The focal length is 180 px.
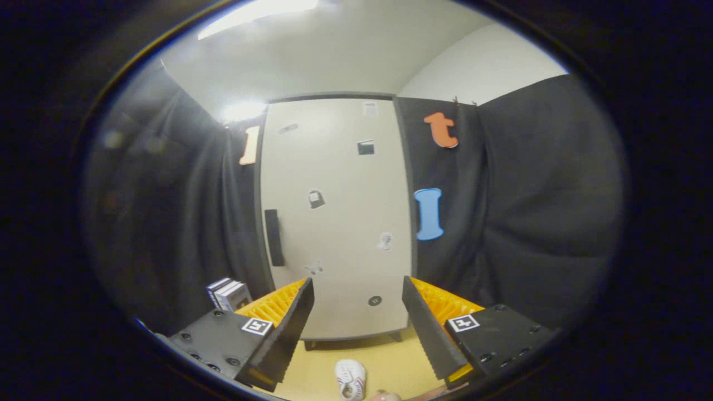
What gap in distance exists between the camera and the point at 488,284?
0.89m

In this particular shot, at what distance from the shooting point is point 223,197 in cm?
86.2

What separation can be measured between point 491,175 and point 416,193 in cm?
51.3

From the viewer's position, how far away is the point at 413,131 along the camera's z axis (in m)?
0.91

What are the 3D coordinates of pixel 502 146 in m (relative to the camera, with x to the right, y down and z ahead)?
(0.818, -0.405, 0.765)

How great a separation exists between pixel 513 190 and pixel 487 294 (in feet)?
2.60

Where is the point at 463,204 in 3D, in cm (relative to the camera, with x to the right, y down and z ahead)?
(56.9, -2.3, 91.2)

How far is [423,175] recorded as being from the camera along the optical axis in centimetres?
92.3

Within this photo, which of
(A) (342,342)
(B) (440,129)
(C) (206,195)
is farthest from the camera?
(B) (440,129)

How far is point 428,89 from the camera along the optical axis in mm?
1435

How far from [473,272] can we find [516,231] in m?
0.45

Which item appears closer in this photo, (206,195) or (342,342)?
(342,342)

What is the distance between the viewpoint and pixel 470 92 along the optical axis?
0.92 m

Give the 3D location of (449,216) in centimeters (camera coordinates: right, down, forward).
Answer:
(49.0, 5.9, 93.7)

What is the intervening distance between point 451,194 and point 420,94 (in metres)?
1.54

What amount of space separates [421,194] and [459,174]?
27.2 cm

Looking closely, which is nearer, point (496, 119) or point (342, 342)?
point (342, 342)

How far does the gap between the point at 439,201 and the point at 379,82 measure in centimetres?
218.6

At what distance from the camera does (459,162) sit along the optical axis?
0.91m

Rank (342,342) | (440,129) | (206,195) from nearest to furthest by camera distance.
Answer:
(342,342) → (206,195) → (440,129)

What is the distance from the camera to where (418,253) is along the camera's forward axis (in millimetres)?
964

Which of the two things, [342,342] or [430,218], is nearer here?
[342,342]

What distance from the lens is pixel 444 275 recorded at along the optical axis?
3.189ft
